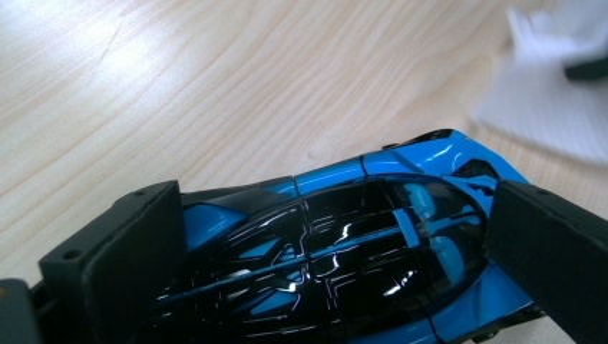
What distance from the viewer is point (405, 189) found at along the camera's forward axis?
0.10 metres

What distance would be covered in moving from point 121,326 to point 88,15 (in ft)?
0.63

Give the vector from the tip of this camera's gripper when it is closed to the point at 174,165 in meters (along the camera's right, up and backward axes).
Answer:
(-0.066, 0.010, -0.022)

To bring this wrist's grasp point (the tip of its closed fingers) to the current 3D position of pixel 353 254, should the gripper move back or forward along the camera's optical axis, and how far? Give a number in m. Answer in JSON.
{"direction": "back", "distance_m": 0.029}

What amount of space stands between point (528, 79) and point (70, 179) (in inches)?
8.79

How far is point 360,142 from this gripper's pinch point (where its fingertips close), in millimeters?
38

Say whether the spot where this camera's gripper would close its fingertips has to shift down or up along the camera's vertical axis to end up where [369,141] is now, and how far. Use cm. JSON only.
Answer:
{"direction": "up", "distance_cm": 2.2}

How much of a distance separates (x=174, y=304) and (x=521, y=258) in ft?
0.28

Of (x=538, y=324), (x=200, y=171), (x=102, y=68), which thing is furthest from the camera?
(x=102, y=68)

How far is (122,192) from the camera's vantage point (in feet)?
0.42

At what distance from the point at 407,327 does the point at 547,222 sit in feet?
0.14

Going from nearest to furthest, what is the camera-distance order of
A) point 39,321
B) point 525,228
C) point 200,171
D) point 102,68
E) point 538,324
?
1. point 39,321
2. point 525,228
3. point 538,324
4. point 200,171
5. point 102,68

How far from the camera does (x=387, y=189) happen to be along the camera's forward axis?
0.10 m

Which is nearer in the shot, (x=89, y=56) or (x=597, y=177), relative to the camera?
(x=597, y=177)

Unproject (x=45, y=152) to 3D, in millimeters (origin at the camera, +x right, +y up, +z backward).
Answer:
(-115, 9, -137)

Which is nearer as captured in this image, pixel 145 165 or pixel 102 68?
pixel 145 165

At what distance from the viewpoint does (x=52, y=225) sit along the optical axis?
0.12 meters

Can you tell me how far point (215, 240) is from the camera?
0.08 meters

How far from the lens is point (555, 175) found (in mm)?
135

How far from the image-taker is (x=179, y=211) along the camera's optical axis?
8.0cm

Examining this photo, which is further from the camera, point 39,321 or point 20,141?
point 20,141

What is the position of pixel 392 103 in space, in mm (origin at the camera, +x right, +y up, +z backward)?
(43, 33, -152)

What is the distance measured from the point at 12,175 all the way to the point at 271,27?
0.464 ft

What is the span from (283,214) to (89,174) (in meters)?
0.10

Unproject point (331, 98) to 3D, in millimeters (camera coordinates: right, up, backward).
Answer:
(14, 36, -153)

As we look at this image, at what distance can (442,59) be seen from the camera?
166mm

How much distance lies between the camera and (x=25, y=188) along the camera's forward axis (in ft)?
0.42
